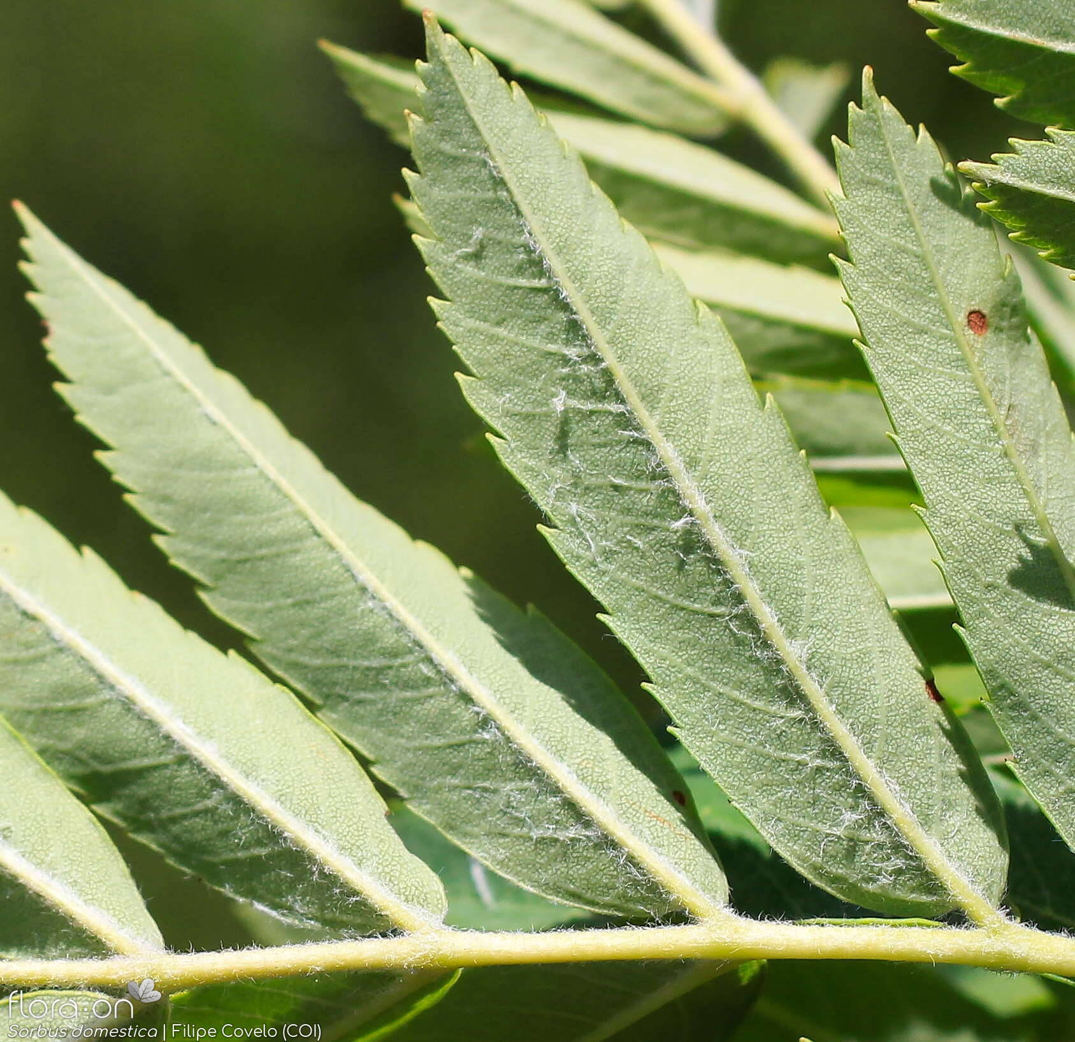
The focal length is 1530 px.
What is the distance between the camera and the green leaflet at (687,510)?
It's roughly 7.4 centimetres from the lens.
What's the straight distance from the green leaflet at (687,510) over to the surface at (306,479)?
About 2.1 centimetres, straight-line.
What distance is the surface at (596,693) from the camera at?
7.9 centimetres from the camera.
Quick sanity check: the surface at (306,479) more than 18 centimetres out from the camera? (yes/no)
no
